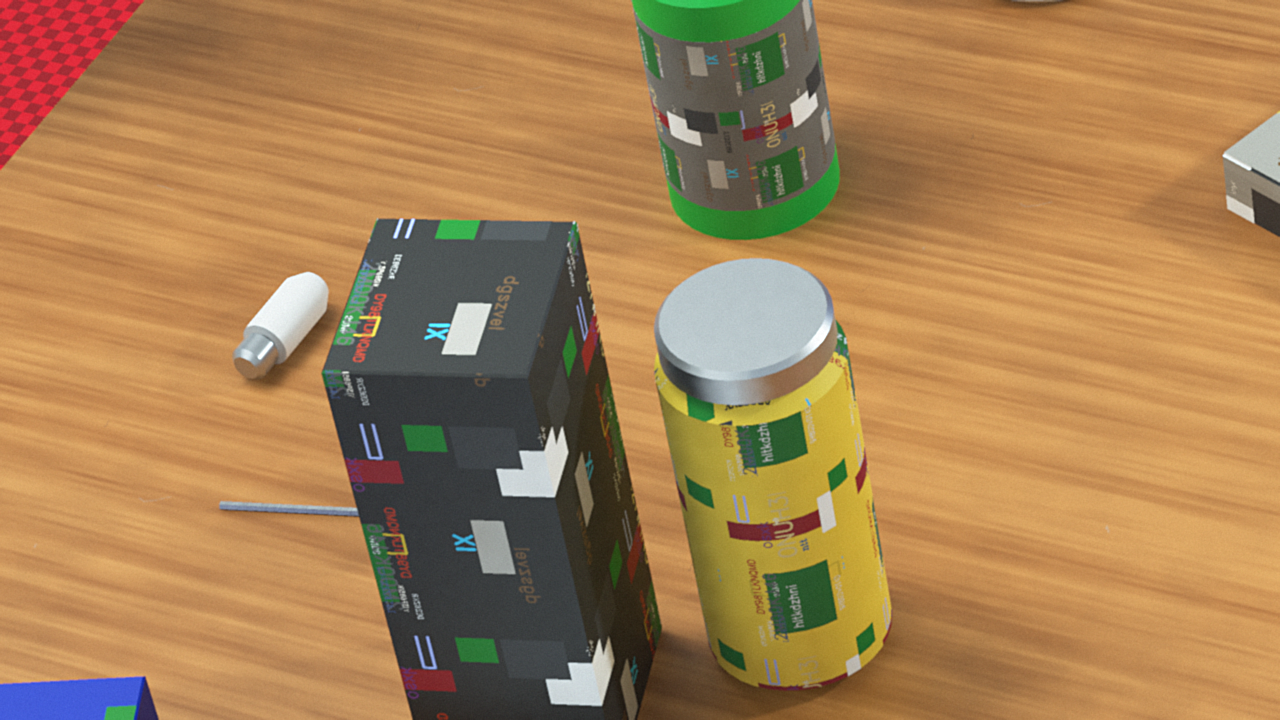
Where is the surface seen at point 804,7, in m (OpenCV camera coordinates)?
(0.062, -0.133, 1.851)

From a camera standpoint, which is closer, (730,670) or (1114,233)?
(730,670)

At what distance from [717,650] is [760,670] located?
0.80 inches

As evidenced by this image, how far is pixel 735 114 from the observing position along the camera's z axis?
1858 millimetres

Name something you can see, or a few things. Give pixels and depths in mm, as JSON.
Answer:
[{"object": "jar", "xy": [772, 474], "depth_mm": 1638}]

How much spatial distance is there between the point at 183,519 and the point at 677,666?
214mm

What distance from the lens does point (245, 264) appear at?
1.94 meters

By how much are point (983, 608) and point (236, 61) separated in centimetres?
47.0

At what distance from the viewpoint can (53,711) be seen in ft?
5.60

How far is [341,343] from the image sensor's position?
1592mm

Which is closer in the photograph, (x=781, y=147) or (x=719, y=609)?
(x=719, y=609)

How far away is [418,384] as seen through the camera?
1.58 meters

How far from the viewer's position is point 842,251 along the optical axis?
1.89 m

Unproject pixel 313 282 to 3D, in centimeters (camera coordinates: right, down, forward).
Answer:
(-12.6, -3.0, 189.3)

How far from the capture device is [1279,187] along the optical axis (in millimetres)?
1835

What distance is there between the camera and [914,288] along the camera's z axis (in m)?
1.86

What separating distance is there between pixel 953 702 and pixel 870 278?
0.754ft
